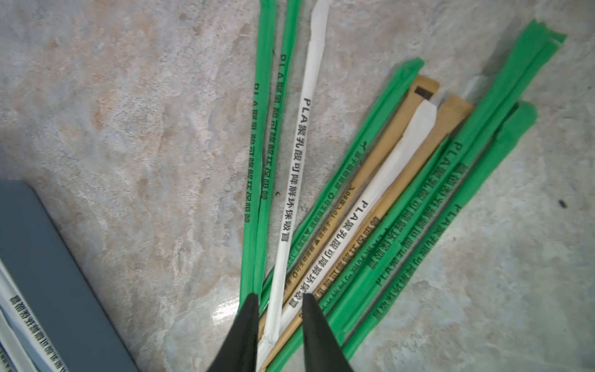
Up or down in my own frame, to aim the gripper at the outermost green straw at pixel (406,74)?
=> up
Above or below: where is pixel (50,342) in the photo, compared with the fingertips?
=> below
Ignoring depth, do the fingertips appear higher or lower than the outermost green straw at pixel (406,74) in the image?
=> lower
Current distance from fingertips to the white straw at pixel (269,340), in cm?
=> 9.0 cm
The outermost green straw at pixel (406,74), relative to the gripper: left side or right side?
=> right
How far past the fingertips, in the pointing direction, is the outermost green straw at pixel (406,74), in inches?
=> 3.1 in
